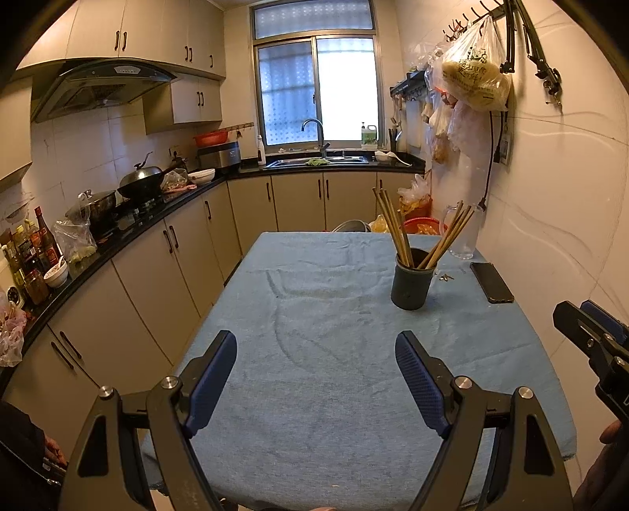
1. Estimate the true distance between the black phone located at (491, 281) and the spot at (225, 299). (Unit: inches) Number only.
24.9
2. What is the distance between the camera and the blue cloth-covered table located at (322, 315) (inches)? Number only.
17.6
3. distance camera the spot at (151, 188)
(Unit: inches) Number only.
42.3
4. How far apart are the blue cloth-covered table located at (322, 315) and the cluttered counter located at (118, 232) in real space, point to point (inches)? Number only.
39.0
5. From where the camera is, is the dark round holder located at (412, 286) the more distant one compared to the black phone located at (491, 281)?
no
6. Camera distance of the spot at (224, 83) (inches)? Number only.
63.7
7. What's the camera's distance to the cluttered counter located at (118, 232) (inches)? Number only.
31.6
